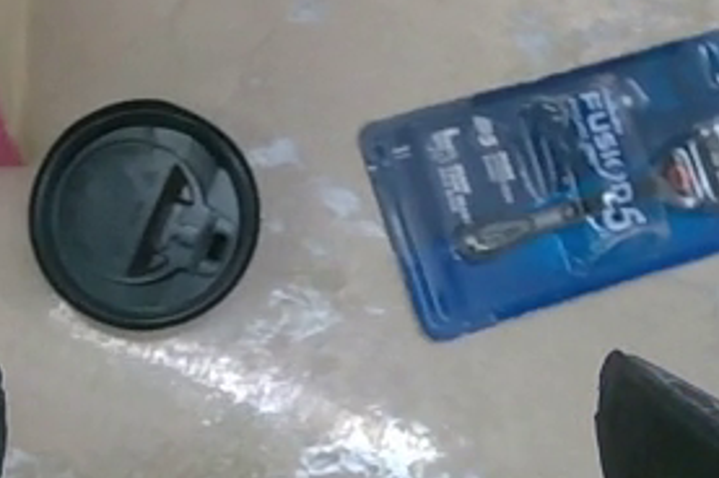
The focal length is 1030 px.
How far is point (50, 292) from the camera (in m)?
0.44
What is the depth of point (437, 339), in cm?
45.6
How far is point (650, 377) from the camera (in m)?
0.13
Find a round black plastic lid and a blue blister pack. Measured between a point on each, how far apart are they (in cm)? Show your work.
Round black plastic lid: pixel (146, 198), depth ≈ 42.2 cm
Blue blister pack: pixel (567, 185), depth ≈ 47.1 cm
Offset across the image ≈ 18.6 cm
Depth offset = 47.1 − 42.2 = 4.9 cm
Straight-line distance = √(offset across the image² + depth offset²) = √(18.6² + 4.9²) = 19.2 cm
